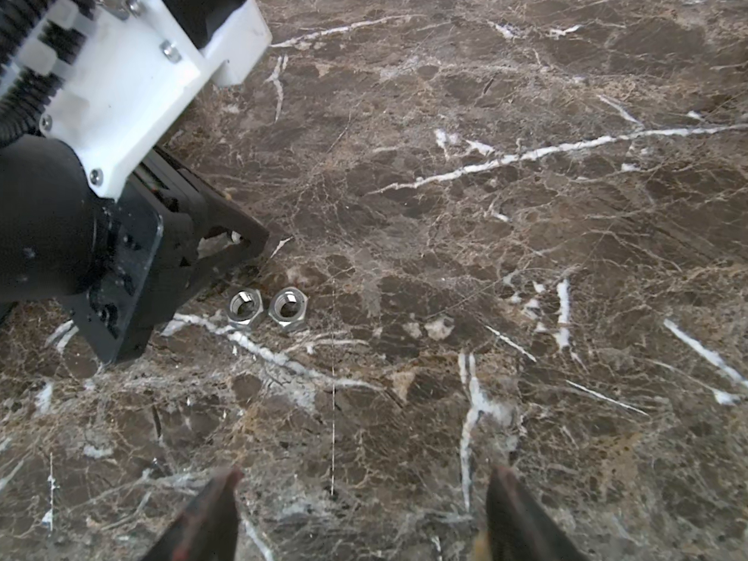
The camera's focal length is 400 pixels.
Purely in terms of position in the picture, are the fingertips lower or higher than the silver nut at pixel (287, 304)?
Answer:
lower
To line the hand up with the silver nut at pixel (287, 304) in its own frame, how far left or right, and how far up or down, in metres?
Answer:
left 0.044 m / down 0.038 m
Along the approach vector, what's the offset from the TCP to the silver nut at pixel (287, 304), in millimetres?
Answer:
~141 mm
